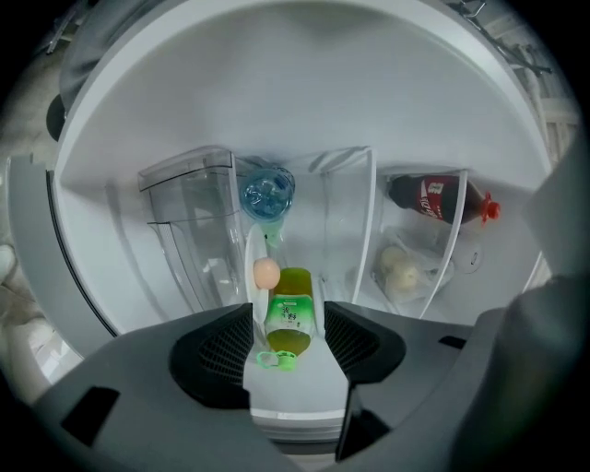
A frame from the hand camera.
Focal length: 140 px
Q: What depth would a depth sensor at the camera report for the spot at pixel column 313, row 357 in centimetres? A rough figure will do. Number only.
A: 26
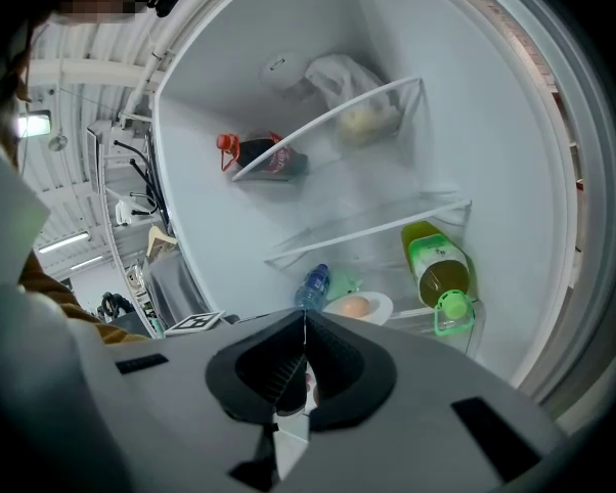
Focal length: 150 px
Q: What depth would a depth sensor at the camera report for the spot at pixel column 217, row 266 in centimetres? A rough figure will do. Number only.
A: 25
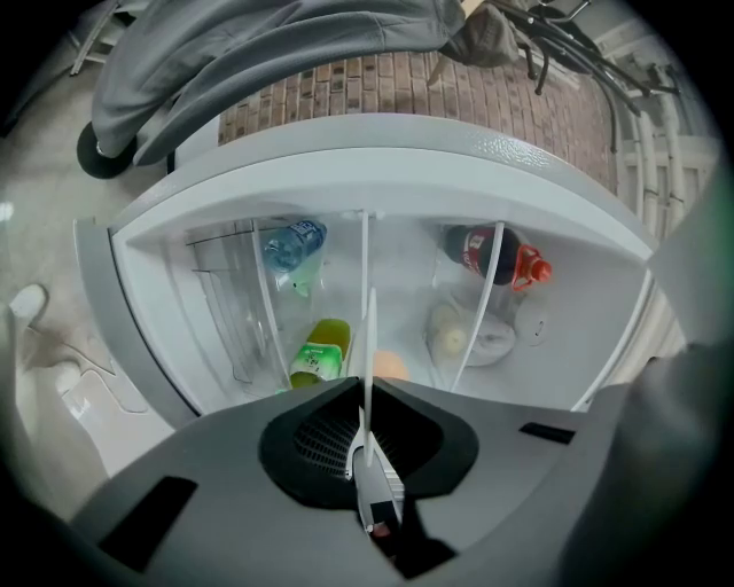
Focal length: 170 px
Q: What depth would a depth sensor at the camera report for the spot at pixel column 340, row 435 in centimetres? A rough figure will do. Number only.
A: 8
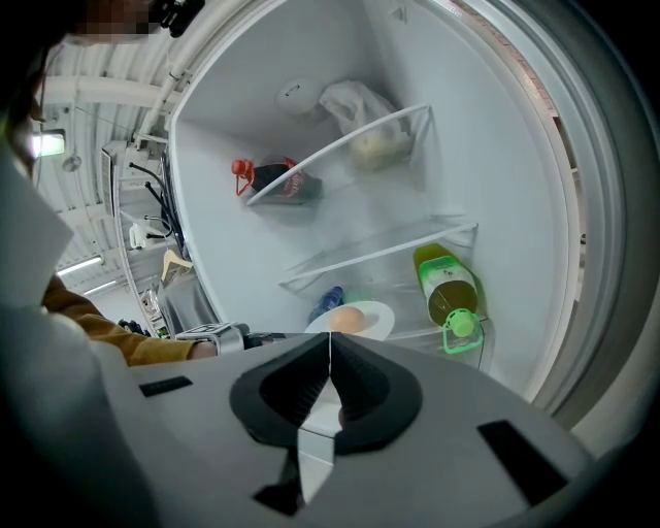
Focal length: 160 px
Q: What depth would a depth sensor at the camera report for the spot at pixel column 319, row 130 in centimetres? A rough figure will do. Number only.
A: 41
